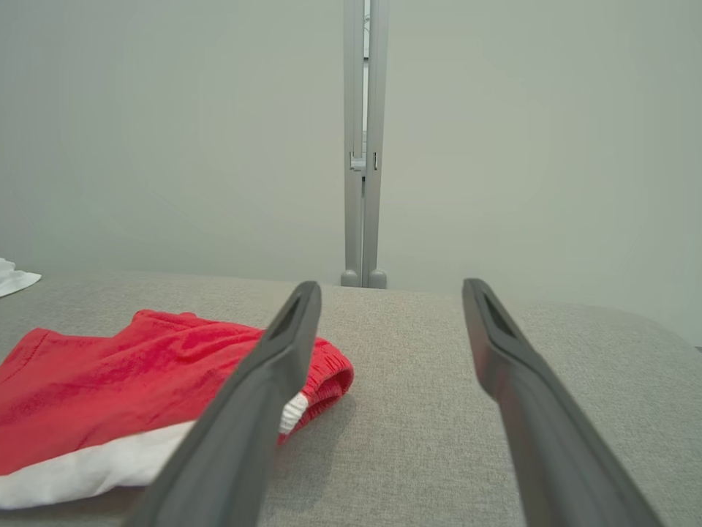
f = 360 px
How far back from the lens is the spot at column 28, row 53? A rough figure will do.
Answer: It's 26in away.
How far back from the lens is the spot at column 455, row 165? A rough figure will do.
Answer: It's 27in away.
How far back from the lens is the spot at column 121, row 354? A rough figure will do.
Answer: It's 11in away.
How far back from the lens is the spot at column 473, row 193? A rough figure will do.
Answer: It's 27in away.
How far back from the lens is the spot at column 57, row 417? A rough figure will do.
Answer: It's 9in away.
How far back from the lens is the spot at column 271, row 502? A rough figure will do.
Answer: It's 8in away.
